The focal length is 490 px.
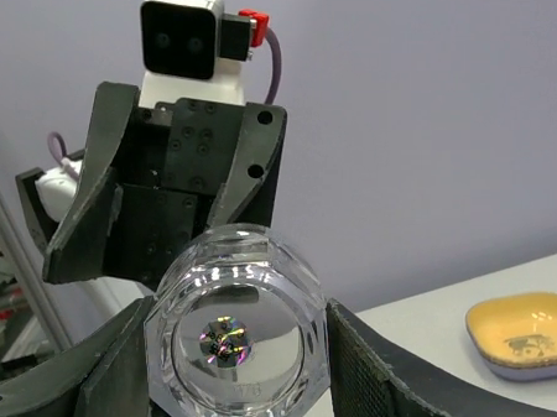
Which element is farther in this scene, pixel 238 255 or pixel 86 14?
pixel 86 14

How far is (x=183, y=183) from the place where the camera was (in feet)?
0.812

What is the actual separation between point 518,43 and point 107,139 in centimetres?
76.0

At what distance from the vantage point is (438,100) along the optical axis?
2.674 feet

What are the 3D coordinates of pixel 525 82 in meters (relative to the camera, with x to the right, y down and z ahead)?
(0.396, -0.202, 0.822)

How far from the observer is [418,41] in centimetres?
78.0

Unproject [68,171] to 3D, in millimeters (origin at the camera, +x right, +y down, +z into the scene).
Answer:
(-221, -39, 499)

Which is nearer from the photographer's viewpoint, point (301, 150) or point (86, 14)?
point (86, 14)

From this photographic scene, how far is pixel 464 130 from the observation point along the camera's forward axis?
2.748ft

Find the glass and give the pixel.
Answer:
(235, 345)

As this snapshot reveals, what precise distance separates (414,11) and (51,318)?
798 mm

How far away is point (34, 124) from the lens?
75.1 centimetres

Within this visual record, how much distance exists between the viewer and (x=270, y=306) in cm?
12.3

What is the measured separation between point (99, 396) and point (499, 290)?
2.800 ft

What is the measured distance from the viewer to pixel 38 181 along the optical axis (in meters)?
0.500

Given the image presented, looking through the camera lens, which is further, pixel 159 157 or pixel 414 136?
pixel 414 136

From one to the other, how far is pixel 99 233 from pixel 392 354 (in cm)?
16.7

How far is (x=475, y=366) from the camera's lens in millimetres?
680
